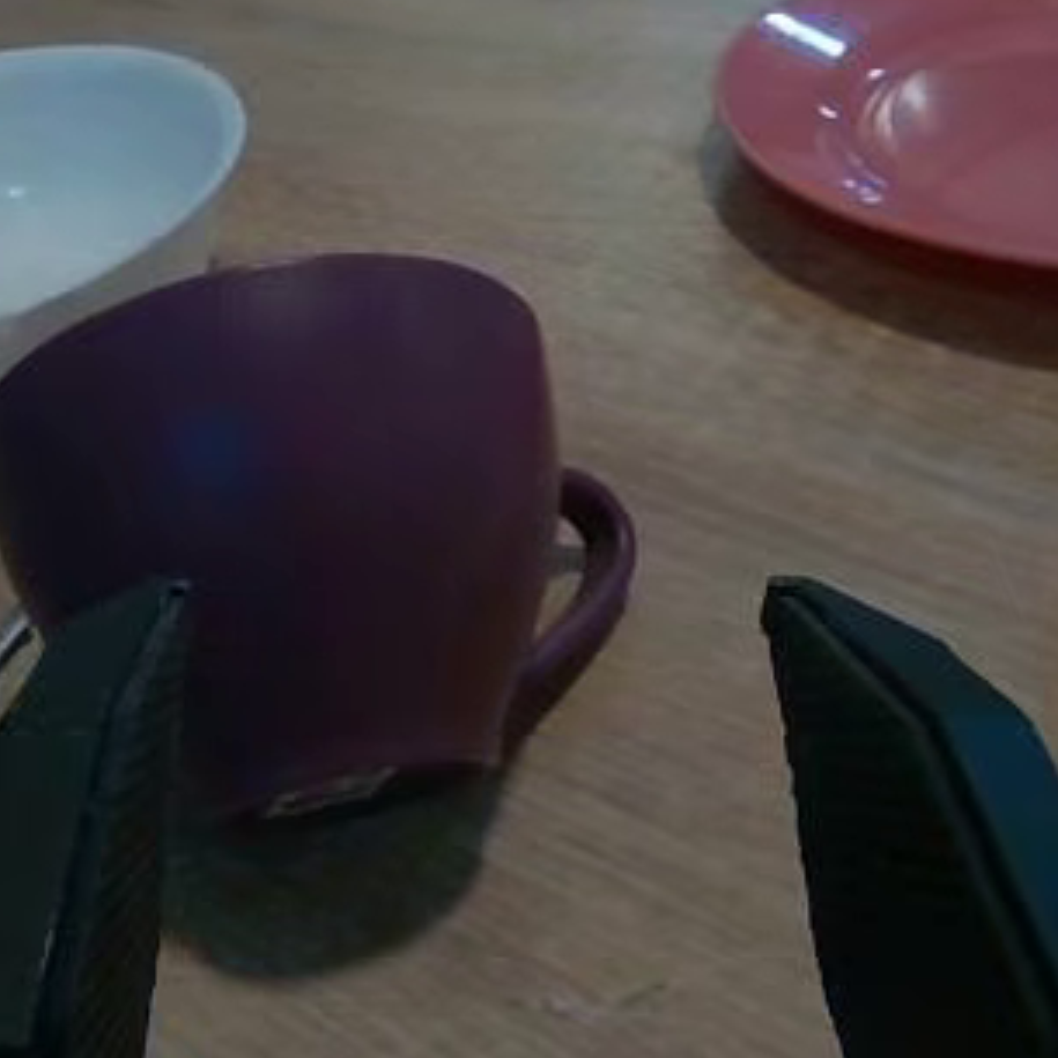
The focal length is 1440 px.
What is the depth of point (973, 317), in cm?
30.4
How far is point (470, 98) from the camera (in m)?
0.440
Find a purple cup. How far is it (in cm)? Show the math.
Pixel: (404, 577)
Endpoints: (194, 279), (423, 772)
Span in the image = √((423 - 194)² + (772 - 279)²) = 544 px
Actual span ≈ 7.2 cm
Distance = focal length · actual span / span in the image = 1440 · 7.2 / 544 = 19.1 cm
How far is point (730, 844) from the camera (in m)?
0.207
